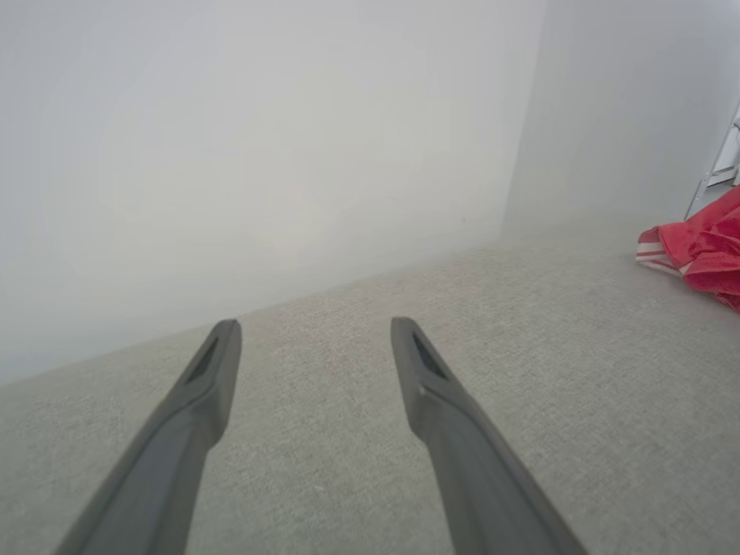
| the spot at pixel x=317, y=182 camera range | 467 mm |
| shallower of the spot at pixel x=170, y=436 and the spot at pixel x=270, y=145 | the spot at pixel x=170, y=436 |
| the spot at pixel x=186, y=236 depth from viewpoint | 401 mm |
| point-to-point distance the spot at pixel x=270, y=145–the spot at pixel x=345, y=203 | 132 mm |
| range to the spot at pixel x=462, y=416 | 76 mm |
